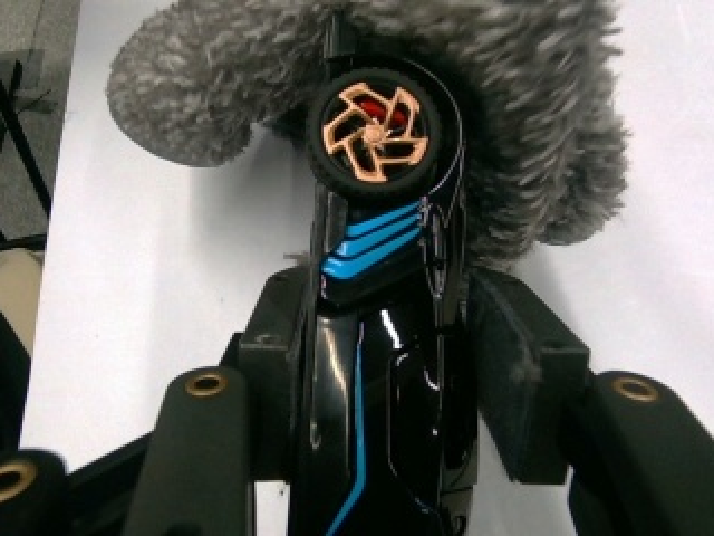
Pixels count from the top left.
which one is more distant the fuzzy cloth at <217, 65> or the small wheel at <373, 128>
The fuzzy cloth.
